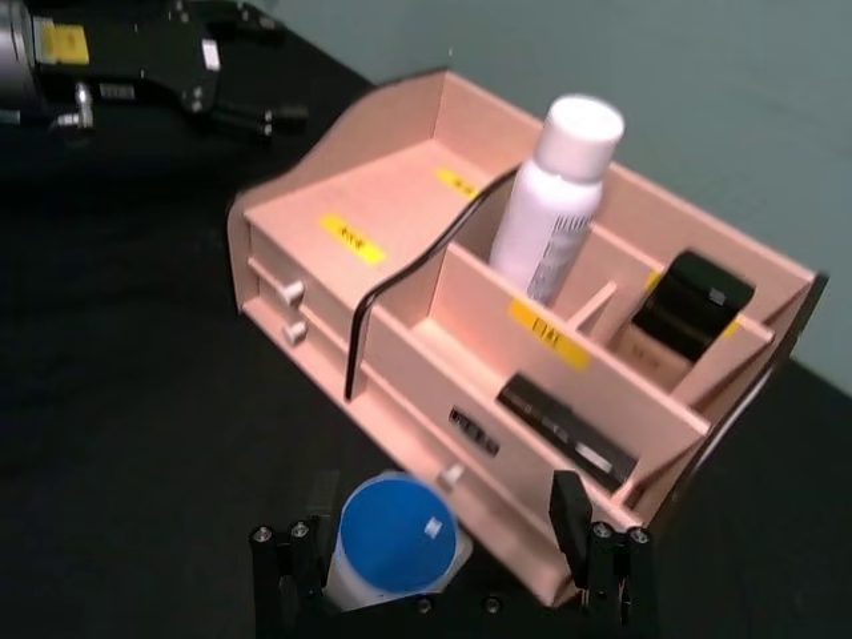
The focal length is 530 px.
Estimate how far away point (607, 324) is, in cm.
31.2
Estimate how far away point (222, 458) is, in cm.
29.5
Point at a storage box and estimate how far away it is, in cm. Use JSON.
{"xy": [360, 249], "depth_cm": 30.9}
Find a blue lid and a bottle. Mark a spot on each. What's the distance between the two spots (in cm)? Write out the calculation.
Blue lid: pixel (397, 526), depth ~ 23.1 cm
Bottle: pixel (554, 199), depth ~ 24.6 cm
Offset across the image ~ 16.5 cm
Depth offset = 24.6 - 23.1 = 1.5 cm
Total distance = sqrt(offset across the image**2 + depth offset**2) = sqrt(16.5**2 + 1.5**2) = 16.6 cm
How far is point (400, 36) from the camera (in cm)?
60.7
